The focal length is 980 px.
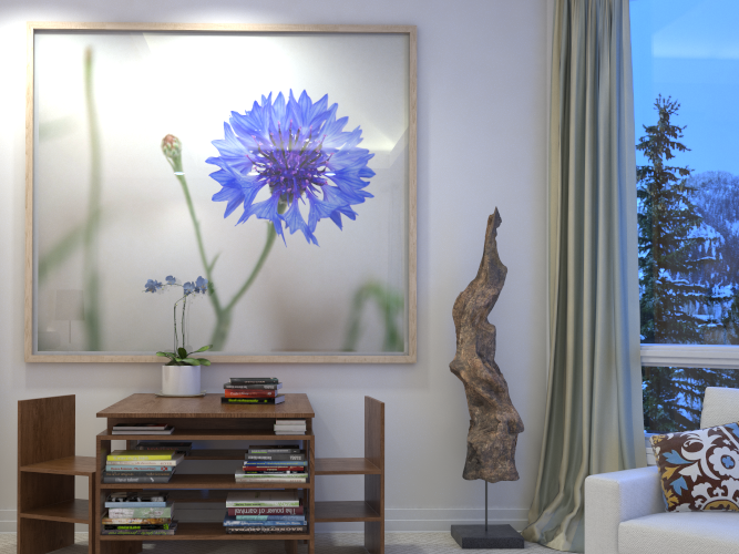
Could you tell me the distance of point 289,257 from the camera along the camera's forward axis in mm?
4235

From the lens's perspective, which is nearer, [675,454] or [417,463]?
[675,454]

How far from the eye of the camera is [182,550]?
151 inches

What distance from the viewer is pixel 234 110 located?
4.24 metres

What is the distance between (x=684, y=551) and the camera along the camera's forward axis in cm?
270

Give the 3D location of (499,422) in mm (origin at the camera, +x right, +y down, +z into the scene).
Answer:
(525, 593, 4017)

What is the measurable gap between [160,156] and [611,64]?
192 centimetres

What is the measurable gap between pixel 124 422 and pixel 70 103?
1513 millimetres

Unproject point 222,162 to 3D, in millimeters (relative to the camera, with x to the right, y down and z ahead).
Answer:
(-637, -495, 4225)

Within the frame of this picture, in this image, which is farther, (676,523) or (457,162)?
(457,162)

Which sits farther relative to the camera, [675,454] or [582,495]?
[582,495]

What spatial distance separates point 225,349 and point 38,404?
84 cm

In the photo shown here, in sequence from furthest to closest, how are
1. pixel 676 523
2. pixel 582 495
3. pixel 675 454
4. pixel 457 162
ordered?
pixel 457 162 > pixel 582 495 > pixel 675 454 > pixel 676 523

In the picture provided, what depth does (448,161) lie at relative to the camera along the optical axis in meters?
4.33

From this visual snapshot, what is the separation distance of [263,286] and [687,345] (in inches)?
69.1

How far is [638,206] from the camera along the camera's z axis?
165 inches

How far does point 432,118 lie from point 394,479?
1.58 m

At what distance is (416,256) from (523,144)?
0.68m

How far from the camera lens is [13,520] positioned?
4075 mm

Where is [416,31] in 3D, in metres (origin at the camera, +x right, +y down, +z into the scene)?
(0.20, -1.06, 4.31)

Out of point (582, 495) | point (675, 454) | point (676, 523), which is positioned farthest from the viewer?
point (582, 495)

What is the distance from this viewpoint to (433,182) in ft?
14.2

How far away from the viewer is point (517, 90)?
4375 mm
